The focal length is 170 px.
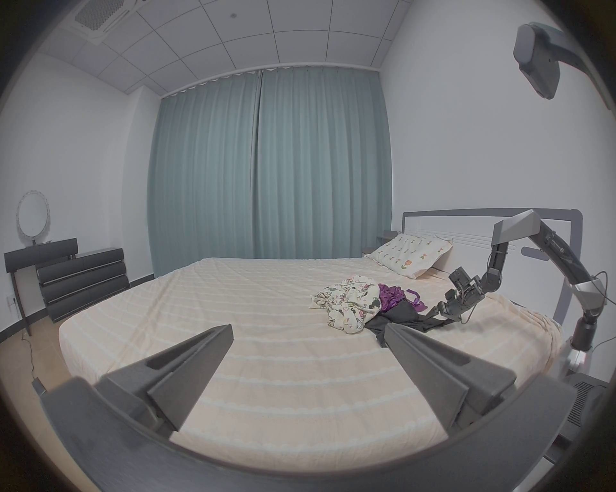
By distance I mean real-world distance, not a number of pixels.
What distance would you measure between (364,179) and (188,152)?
2.270 meters

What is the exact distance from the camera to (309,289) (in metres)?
0.872

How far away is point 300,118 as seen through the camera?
5.519 feet

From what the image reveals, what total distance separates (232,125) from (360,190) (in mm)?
1766

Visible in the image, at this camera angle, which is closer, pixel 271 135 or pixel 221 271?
pixel 221 271

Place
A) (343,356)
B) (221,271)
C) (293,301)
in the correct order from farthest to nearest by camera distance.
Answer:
(221,271) → (293,301) → (343,356)

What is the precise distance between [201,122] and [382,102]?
2.374 m

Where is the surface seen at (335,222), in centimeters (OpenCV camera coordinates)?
(32.4, -26.1, 185.4)

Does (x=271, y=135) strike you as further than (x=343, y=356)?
Yes

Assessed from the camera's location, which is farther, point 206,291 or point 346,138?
point 346,138

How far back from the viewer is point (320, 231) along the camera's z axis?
186.5 centimetres

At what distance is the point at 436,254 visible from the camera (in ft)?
2.992

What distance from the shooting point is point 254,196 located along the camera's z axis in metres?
1.818

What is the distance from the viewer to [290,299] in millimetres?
760

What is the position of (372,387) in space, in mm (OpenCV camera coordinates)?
(147, 322, 290)

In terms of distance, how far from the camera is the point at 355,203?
1.838 metres

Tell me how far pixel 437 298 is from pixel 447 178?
85.2 cm

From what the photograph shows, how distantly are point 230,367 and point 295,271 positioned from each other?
0.866 metres

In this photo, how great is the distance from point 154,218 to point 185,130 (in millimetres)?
1315

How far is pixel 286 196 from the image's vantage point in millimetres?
1811

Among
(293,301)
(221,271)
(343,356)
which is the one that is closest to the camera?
(343,356)

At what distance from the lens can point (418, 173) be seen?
125.2cm

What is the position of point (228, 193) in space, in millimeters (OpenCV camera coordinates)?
(-930, -622, 1818)
